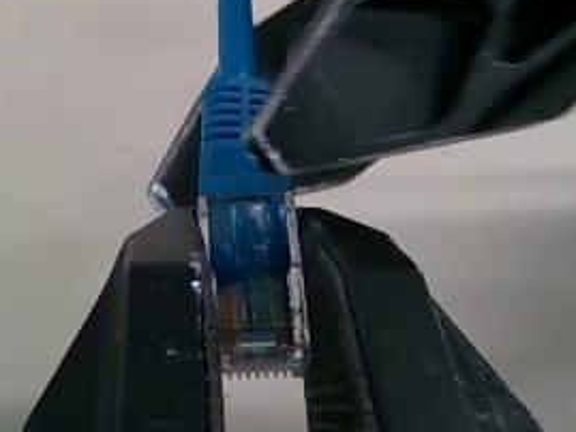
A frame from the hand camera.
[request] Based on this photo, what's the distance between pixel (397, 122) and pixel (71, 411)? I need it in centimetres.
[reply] Roughly 4.7 cm.
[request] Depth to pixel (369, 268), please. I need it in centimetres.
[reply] Close to 8.1 cm.
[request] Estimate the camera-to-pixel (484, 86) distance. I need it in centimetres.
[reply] It's 8.9 cm away.
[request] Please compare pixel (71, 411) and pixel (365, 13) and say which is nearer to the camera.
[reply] Pretty sure it's pixel (71, 411).
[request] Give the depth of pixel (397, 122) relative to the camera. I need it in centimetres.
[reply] Close to 9.3 cm.
